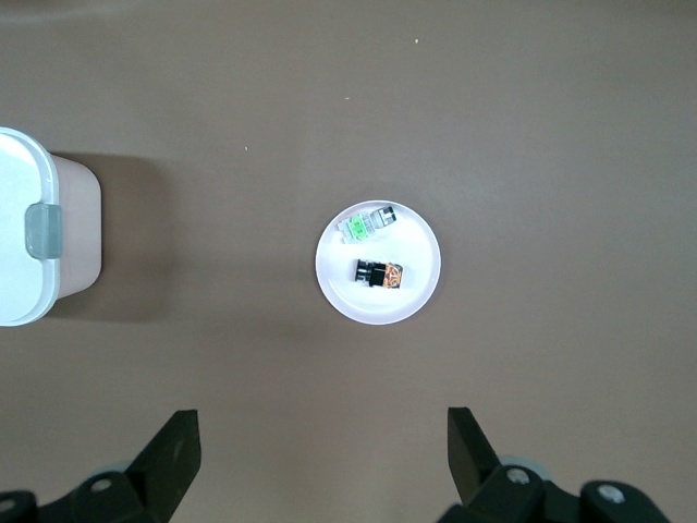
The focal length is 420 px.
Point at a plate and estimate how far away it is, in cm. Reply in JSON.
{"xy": [420, 289], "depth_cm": 63.6}
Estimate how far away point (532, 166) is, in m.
0.619
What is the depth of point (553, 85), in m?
0.606
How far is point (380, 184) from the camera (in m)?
0.629
